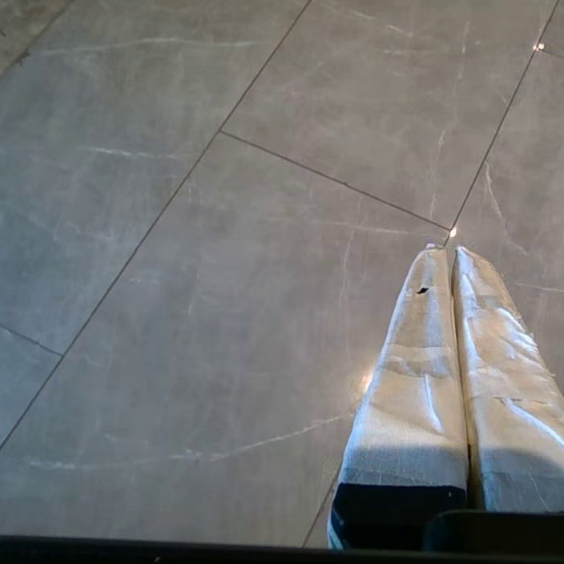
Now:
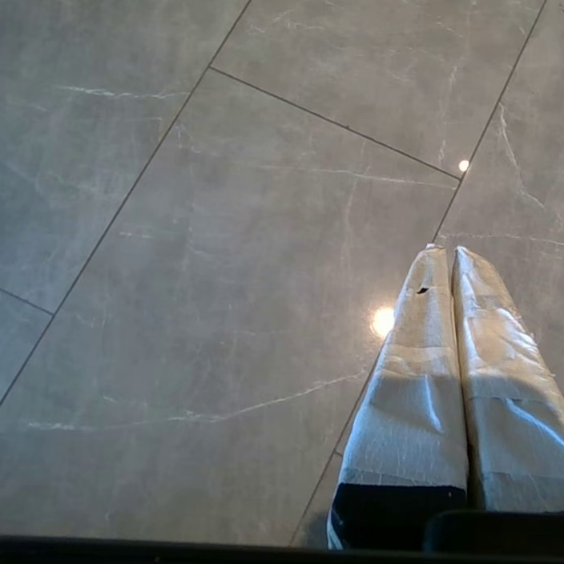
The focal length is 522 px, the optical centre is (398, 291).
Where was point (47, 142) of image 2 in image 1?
[67, 196]
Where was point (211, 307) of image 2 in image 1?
[214, 348]
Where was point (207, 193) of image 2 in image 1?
[214, 242]
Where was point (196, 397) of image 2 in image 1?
[197, 436]
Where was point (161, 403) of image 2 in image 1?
[162, 442]
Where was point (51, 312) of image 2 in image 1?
[60, 353]
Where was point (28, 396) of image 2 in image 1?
[32, 436]
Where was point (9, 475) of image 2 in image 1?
[6, 515]
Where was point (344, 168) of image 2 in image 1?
[343, 220]
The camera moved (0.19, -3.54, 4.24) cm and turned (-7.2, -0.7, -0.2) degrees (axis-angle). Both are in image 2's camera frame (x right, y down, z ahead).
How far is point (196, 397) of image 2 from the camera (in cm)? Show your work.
Match in image 1: (197, 436)
Lens distortion: small
Corrected for the turn = (197, 436) rotated by (7.2, 0.7, 0.2) degrees = (209, 366)
Parallax in y = 366 - 397 = -31 px
Pixels from centre = 366 - 291 = 75 px
Depth = (focal length * move down - pixels from centre * move ahead) / parallax = (522 * (-3.54) - 75 * 4.24) / (-31) = (-1847.88 - 318) / (-31) = -2165.88 / (-31) = 69.9 cm
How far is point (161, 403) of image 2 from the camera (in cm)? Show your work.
Match in image 1: (162, 442)
Lens distortion: small
Corrected for the turn = (162, 442) rotated by (7.2, 0.7, 0.2) degrees = (176, 372)
Parallax in y = 372 - 403 = -31 px
Pixels from centre = 372 - 291 = 81 px
Depth = (focal length * move down - pixels from centre * move ahead) / parallax = (522 * (-3.54) - 81 * 4.24) / (-31) = (-1847.88 - 343.44) / (-31) = -2191.32 / (-31) = 70.7 cm
